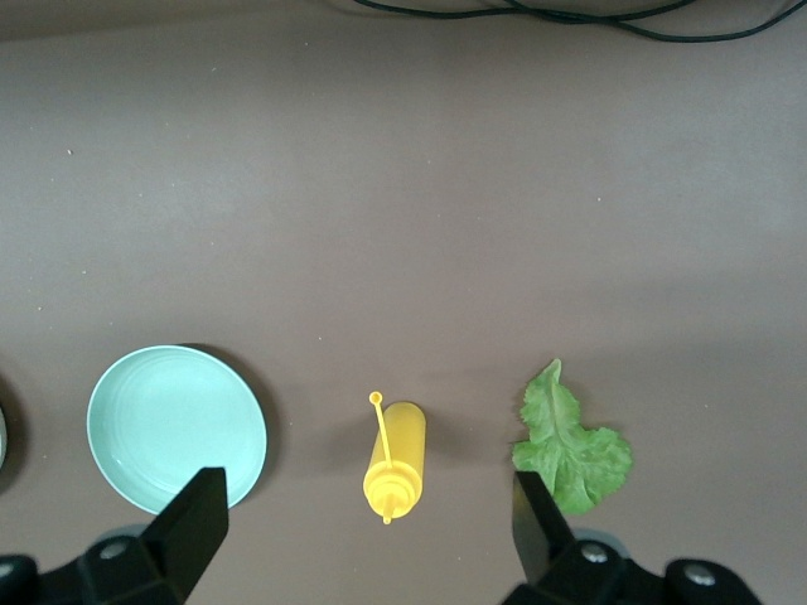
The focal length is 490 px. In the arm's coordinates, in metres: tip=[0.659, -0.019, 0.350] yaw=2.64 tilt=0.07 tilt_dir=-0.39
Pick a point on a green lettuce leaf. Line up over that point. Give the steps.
Green lettuce leaf: pixel (584, 465)
Where the gripper would land: (416, 320)
Offset right in the picture: about 0.177 m
Offset up in the picture: about -0.156 m
Picture right, in the arm's axes = (cos(yaw), sin(yaw)) = (cos(2.64), sin(2.64)) = (-0.877, 0.481)
Picture up, in the arm's axes = (-sin(yaw), cos(yaw)) = (-0.481, -0.877)
Move = offset right * picture right + offset up * picture up = 0.177 * (-0.877, 0.481) + (-0.156) * (-0.481, -0.877) = (-0.080, 0.222) m
Goal = tip + move = (0.659, -0.019) + (-0.080, 0.222) = (0.579, 0.203) m
Length of the move = sqrt((-0.080)^2 + 0.222^2) = 0.236 m
Lined up already (within 0.02 m)? 0.236 >= 0.02, so no
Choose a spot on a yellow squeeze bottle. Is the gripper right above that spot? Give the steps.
Yellow squeeze bottle: pixel (394, 479)
Where the gripper would land: (416, 320)
Offset right in the picture: about -0.013 m
Offset up in the picture: about -0.104 m
Picture right, in the arm's axes = (cos(yaw), sin(yaw)) = (cos(2.64), sin(2.64)) = (-0.877, 0.481)
Picture up, in the arm's axes = (-sin(yaw), cos(yaw)) = (-0.481, -0.877)
Move = offset right * picture right + offset up * picture up = -0.013 * (-0.877, 0.481) + (-0.104) * (-0.481, -0.877) = (0.061, 0.085) m
Goal = tip + move = (0.659, -0.019) + (0.061, 0.085) = (0.720, 0.066) m
Length of the move = sqrt(0.061^2 + 0.085^2) = 0.105 m
Lined up (within 0.02 m)? 0.105 >= 0.02, so no
